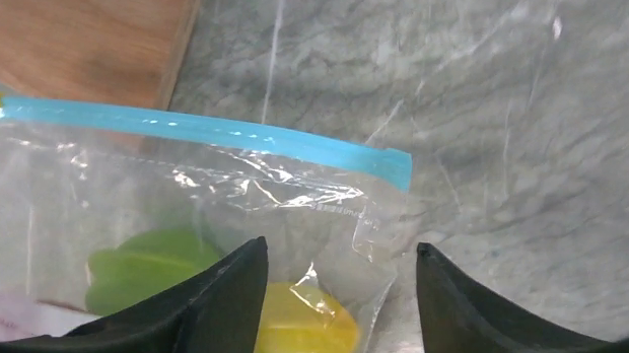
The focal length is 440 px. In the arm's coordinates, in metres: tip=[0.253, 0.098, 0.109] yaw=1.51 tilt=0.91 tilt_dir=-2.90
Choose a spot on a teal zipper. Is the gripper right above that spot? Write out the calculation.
Teal zipper: pixel (238, 135)
Spot straight below the gripper: (411, 227)
Gap right in the picture ≈ -0.070 m
Gap up in the picture ≈ 0.046 m
Picture right, in the arm's axes = (cos(yaw), sin(yaw)) = (cos(1.51), sin(1.51)) = (0.061, 0.998)
Picture up, in the arm's axes = (-sin(yaw), cos(yaw)) = (-0.998, 0.061)
Move = gap right × picture right + gap up × picture up = -0.070 × (0.061, 0.998) + 0.046 × (-0.998, 0.061) = (-0.050, -0.067) m
New position = tip + move = (0.253, 0.098) + (-0.050, -0.067) = (0.203, 0.031) m
Distance to move = √((-0.050)² + (-0.067)²) = 0.084 m
Lined up (within 0.02 m)? 0.084 ≥ 0.02, so no
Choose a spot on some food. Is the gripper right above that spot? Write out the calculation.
Food: pixel (307, 341)
Spot straight below the gripper: (411, 227)
Gap right in the picture ≈ -0.034 m
Gap up in the picture ≈ -0.049 m
Picture right, in the arm's axes = (cos(yaw), sin(yaw)) = (cos(1.51), sin(1.51)) = (0.061, 0.998)
Picture up, in the arm's axes = (-sin(yaw), cos(yaw)) = (-0.998, 0.061)
Move = gap right × picture right + gap up × picture up = -0.034 × (0.061, 0.998) + (-0.049) × (-0.998, 0.061) = (0.047, -0.037) m
New position = tip + move = (0.253, 0.098) + (0.047, -0.037) = (0.300, 0.061) m
Distance to move = √(0.047² + (-0.037)²) = 0.060 m
Lined up (within 0.02 m)? 0.060 ≥ 0.02, so no
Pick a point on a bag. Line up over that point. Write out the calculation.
Bag: pixel (89, 221)
Spot straight below the gripper: (411, 227)
Gap right in the picture ≈ -0.239 m
Gap up in the picture ≈ -0.004 m
Picture right, in the arm's axes = (cos(yaw), sin(yaw)) = (cos(1.51), sin(1.51)) = (0.061, 0.998)
Picture up, in the arm's axes = (-sin(yaw), cos(yaw)) = (-0.998, 0.061)
Move = gap right × picture right + gap up × picture up = -0.239 × (0.061, 0.998) + (-0.004) × (-0.998, 0.061) = (-0.011, -0.239) m
New position = tip + move = (0.253, 0.098) + (-0.011, -0.239) = (0.242, -0.141) m
Distance to move = √((-0.011)² + (-0.239)²) = 0.239 m
Lined up before moving (within 0.02 m)? 0.239 ≥ 0.02, so no
